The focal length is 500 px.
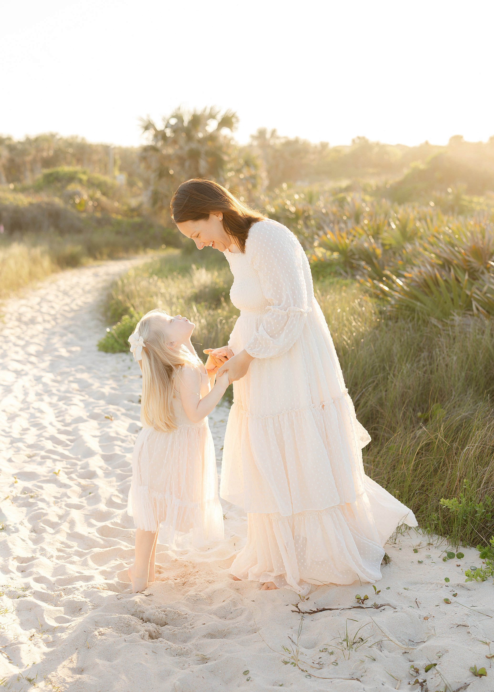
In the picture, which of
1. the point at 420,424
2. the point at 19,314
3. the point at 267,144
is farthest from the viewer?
the point at 267,144

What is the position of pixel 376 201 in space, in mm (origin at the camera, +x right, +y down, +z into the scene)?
(3557, -3960, 13727)

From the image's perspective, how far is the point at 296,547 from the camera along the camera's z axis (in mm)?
2672

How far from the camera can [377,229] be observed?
29.8 feet

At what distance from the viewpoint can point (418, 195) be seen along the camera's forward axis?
23.8 meters

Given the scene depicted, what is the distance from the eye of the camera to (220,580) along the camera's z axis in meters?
2.96

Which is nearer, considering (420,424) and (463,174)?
(420,424)

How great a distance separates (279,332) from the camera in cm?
240

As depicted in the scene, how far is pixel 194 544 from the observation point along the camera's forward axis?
2.88 meters

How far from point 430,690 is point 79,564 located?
2153mm

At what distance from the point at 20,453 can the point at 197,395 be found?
289cm

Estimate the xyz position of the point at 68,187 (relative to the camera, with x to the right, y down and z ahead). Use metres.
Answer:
(-10.18, -9.03, 28.53)

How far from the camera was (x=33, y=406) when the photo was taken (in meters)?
5.95

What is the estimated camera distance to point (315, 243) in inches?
395

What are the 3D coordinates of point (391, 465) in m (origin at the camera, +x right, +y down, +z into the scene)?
(1.10, 0.92, 3.83)

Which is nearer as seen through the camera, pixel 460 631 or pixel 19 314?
pixel 460 631

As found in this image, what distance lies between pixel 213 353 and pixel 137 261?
17196mm

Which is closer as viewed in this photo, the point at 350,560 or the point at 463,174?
the point at 350,560

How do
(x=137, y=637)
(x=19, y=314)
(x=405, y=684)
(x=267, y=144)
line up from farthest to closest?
(x=267, y=144) → (x=19, y=314) → (x=137, y=637) → (x=405, y=684)

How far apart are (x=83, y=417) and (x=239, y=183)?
59.2 feet

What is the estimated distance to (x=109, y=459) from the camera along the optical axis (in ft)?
15.4

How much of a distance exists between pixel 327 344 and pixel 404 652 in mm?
1438

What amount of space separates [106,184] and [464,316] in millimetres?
32706
